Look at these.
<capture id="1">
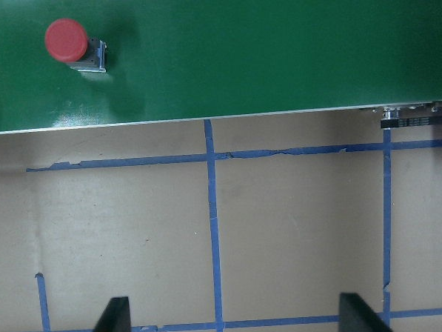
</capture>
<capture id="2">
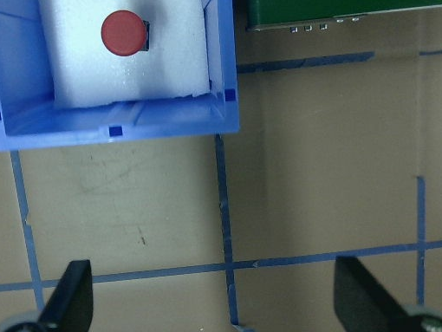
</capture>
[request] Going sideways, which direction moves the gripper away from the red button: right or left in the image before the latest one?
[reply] Right.
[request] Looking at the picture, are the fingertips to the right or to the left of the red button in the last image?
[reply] Right.
